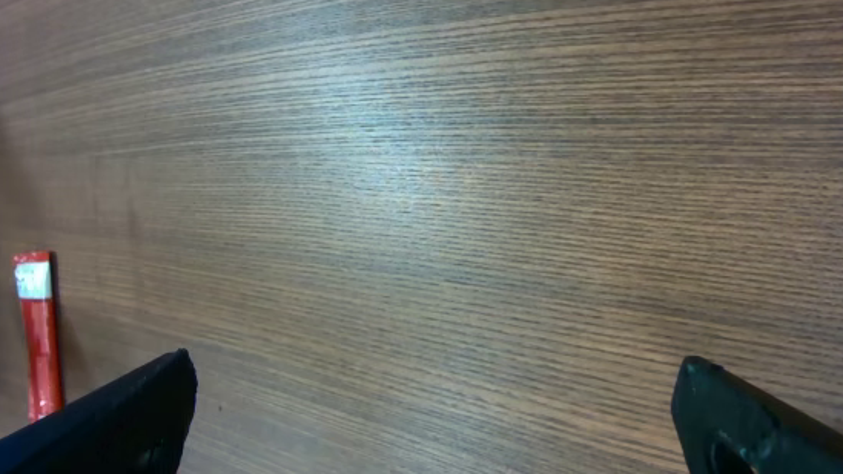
Operator: Give the horizontal offset in the image from the fingertips to the red stick packet.
[A] left: 0.272 m
[B] right: 0.272 m
Robot: A
Operator: Robot self-check: advance 0.085 m in gripper direction; still short of the red stick packet?
[A] Yes
[B] No
Robot: A
